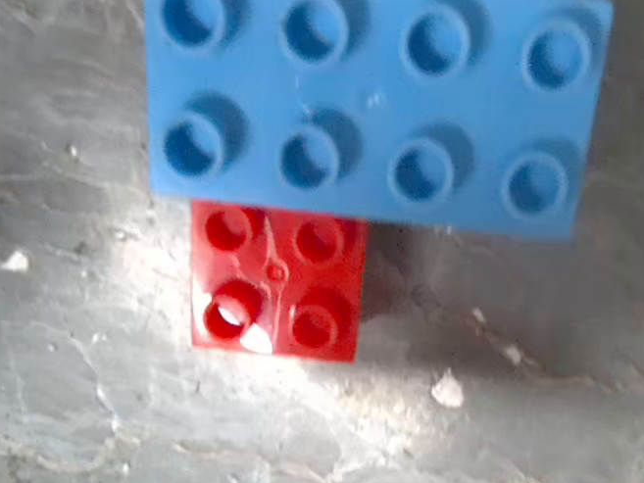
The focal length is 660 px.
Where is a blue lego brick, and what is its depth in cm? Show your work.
Position in the image: (356, 94)
Endpoints: (147, 67), (592, 121)
Apparent span = √((592 - 147)² + (121 - 67)²) = 448 px
Real span ≈ 6.3 cm
Distance = focal length × real span / apparent span = 660 × 6.3 / 448 = 9.3 cm
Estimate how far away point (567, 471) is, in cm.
15.8
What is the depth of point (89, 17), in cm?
12.5
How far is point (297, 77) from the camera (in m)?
0.09
